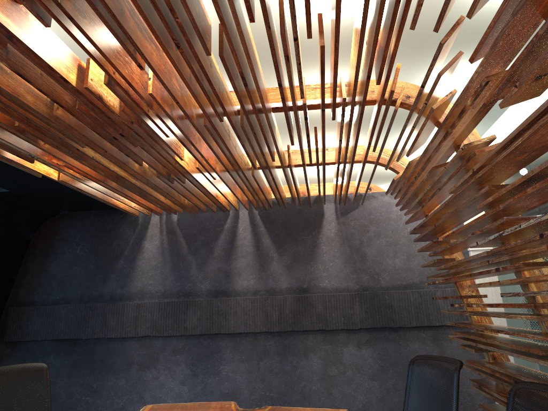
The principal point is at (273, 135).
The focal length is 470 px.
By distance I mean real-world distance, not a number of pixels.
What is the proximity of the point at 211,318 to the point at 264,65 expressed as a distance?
3.93 metres

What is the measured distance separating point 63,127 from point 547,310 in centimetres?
356

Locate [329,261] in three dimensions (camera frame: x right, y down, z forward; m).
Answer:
(0.76, 1.74, 6.46)

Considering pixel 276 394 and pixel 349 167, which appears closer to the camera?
pixel 349 167

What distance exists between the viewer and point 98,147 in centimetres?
402

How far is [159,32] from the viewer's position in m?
2.35

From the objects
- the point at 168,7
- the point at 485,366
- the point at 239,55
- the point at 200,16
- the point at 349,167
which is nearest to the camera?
the point at 168,7

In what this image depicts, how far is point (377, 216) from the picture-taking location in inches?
260

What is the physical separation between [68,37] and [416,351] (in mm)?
5426

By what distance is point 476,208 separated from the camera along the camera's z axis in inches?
132

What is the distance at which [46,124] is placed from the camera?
11.2 feet

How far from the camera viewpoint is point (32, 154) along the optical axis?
4.03 metres

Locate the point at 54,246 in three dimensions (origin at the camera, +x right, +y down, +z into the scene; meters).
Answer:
(-3.25, 1.65, 6.93)

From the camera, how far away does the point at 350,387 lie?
5917 mm

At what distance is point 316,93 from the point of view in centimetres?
372

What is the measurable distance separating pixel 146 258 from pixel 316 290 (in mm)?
2460

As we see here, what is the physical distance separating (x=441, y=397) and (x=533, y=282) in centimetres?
101

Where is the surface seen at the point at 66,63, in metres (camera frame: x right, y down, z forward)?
(-1.23, -0.42, 2.77)

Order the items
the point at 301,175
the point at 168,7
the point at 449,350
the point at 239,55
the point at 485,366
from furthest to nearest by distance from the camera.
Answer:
the point at 301,175, the point at 449,350, the point at 485,366, the point at 239,55, the point at 168,7

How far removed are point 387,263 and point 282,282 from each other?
4.77 ft

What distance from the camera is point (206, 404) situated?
4140 mm

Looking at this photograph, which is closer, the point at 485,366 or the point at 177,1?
the point at 177,1
